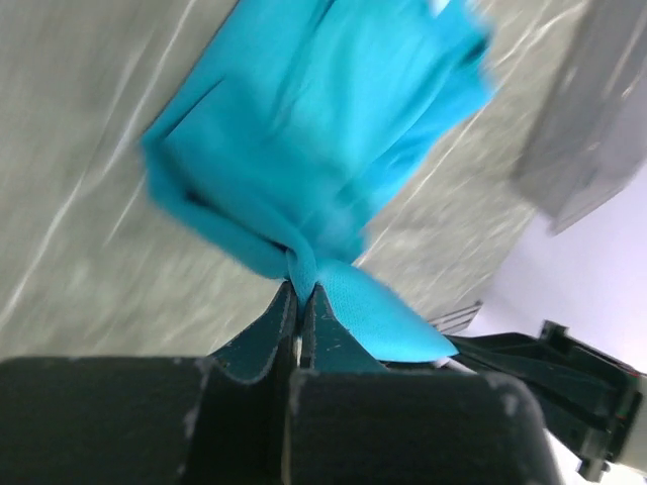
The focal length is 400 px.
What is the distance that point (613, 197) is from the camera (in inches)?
26.90

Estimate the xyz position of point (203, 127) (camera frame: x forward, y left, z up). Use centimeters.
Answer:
(22.1, 6.6, 6.6)

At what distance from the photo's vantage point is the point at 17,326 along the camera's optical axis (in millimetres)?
229

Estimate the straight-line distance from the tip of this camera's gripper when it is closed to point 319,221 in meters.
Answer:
0.171

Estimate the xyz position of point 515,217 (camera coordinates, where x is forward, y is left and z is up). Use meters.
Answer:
(0.678, -0.332, 0.047)

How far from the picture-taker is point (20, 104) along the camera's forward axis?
171 millimetres

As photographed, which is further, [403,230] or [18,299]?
[403,230]

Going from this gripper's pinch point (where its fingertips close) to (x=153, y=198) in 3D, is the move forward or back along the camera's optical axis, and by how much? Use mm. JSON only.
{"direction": "forward", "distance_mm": 86}

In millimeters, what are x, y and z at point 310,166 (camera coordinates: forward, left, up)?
(285, 8, 57)

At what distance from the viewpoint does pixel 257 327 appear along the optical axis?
9.9 centimetres

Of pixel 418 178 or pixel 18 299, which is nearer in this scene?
pixel 18 299

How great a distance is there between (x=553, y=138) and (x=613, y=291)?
14.39 inches

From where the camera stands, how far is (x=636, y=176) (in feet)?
2.170

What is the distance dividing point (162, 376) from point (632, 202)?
839mm

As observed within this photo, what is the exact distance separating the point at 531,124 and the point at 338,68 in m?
0.362

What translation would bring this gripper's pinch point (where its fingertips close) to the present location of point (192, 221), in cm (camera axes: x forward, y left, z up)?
(8.2, 7.0, 3.1)

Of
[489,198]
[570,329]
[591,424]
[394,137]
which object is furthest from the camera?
[570,329]

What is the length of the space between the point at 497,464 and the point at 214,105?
0.740ft

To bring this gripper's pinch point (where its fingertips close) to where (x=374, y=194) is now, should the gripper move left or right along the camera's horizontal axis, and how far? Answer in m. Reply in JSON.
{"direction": "right", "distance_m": 0.052}

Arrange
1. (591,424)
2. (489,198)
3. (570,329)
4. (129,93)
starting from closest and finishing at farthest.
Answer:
(129,93) < (591,424) < (489,198) < (570,329)

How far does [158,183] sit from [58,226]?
0.056 meters

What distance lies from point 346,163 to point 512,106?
262 millimetres

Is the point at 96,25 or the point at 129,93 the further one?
the point at 129,93

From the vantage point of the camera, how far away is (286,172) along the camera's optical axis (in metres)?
0.273

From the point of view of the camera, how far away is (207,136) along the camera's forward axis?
225mm

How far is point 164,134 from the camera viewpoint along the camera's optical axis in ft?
0.705

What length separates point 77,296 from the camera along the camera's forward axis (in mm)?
242
